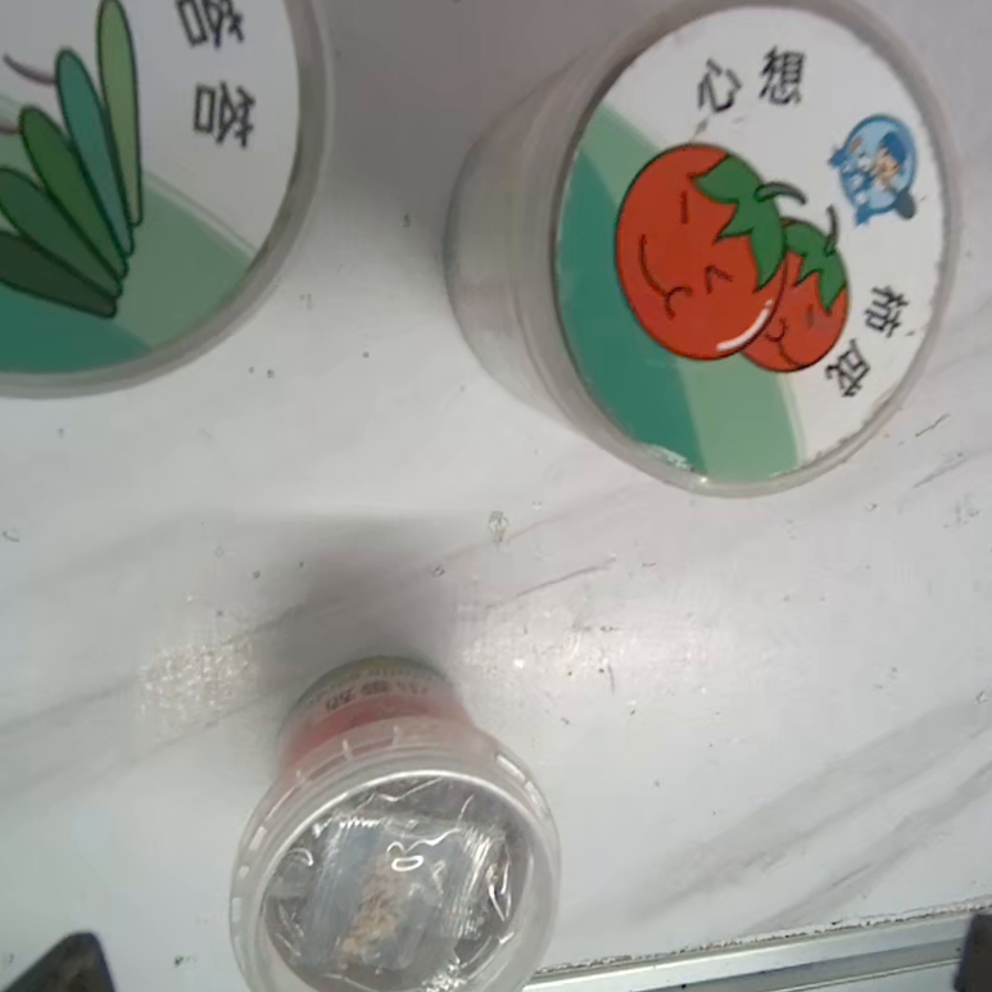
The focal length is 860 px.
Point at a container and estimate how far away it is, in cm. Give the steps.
Location: (707, 204)
Edges: (605, 46), (836, 462)
Size in pixels = √((836 − 605)² + (462 − 46)²) = 476 px
Physical size ≈ 8.0 cm
Distance = focal length × physical size / size in pixels = 860 × 8.0 / 476 = 14.5 cm
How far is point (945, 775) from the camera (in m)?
0.31
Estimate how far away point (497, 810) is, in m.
0.19
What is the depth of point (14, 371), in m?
0.12
